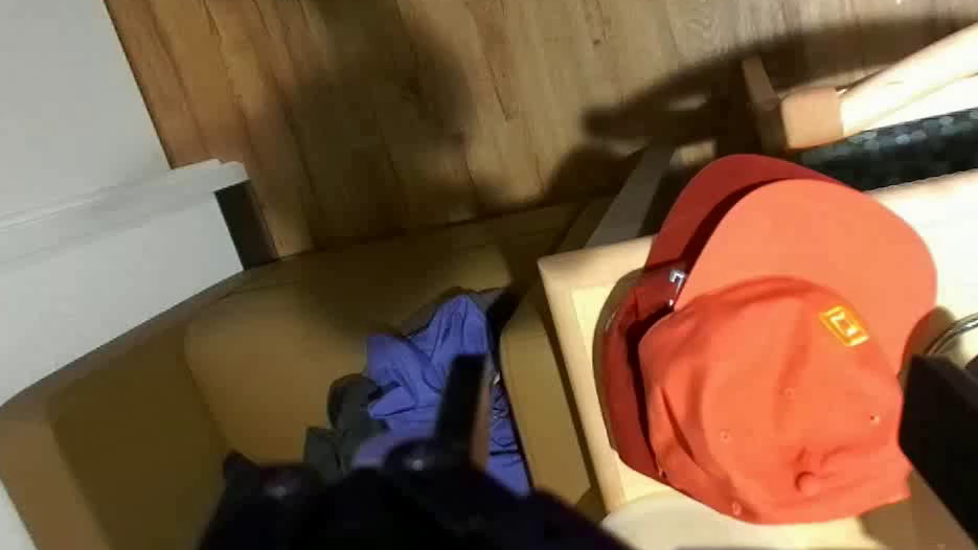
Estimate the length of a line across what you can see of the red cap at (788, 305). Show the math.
Physical span ≈ 23.0 cm
Edge pixels: (758, 521), (807, 181)
Apparent span = √((807 − 758)² + (521 − 181)²) = 344 px
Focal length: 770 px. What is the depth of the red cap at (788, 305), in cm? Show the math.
Distance = focal length × physical span / apparent span = 770 × 23.0 / 344 = 51.5 cm
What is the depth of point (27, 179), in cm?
112.1
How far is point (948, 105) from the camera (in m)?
0.797
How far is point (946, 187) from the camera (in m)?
0.543
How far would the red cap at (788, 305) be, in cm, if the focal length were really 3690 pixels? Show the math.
Distance = focal length × physical span / apparent span = 3690 × 23.0 / 344 = 246.7 cm
